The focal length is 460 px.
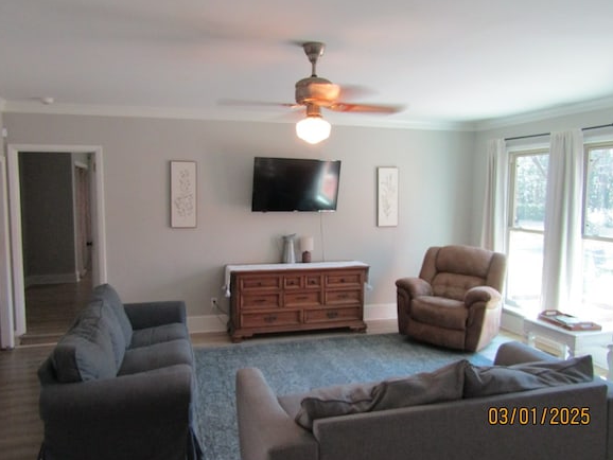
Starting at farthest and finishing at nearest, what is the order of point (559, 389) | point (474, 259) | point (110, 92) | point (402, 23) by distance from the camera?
point (474, 259), point (110, 92), point (402, 23), point (559, 389)

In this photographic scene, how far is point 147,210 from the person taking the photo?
5184 millimetres

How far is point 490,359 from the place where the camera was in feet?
15.1

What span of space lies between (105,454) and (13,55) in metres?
2.66

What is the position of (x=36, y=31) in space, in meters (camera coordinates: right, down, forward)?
(-1.57, -1.15, 2.64)

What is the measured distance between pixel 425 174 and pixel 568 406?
4.32 meters

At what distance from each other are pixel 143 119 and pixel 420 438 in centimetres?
444

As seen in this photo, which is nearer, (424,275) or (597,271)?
(597,271)

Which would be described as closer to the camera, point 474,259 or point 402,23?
point 402,23

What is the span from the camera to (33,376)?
4.04 meters

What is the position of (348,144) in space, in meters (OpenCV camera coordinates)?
(0.52, -1.07, 5.78)

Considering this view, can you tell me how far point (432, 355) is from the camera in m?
4.71

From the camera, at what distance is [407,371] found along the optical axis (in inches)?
169

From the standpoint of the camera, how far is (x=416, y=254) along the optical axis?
6.19 metres

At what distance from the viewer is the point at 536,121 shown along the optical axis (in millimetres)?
5272

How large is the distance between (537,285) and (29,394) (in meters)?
5.30

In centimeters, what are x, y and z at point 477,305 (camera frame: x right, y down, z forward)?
(170, 75, 461)

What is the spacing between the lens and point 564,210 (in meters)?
4.71

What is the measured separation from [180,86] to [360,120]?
2458 millimetres

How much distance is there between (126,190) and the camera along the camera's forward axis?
16.8 feet

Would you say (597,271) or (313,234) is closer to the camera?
(597,271)

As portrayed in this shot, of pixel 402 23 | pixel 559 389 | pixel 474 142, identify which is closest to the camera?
pixel 559 389

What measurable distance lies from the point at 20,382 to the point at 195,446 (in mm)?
2185
